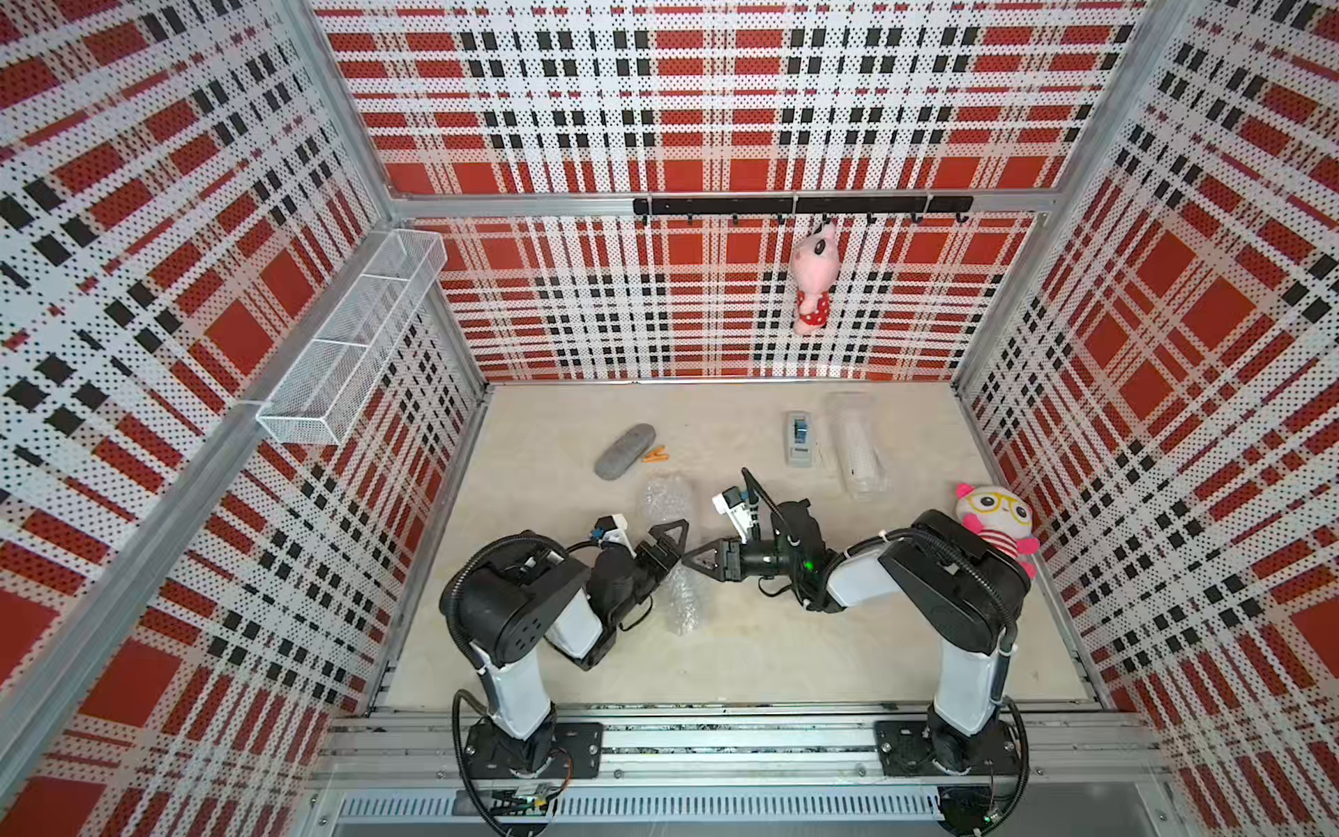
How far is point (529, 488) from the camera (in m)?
1.060
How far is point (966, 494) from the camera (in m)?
0.970
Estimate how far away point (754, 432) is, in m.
1.152
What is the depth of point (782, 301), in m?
1.120
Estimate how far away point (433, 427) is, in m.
1.089
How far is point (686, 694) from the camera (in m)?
0.814
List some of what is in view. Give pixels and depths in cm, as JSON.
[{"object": "grey tape dispenser", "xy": [799, 426], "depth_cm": 107.1}, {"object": "pink hanging plush toy", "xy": [812, 268], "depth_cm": 92.5}, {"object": "aluminium base rail", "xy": [404, 756], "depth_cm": 75.8}]
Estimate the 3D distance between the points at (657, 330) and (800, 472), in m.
0.459
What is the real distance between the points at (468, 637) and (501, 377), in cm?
88.9
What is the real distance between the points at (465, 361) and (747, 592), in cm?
81.4
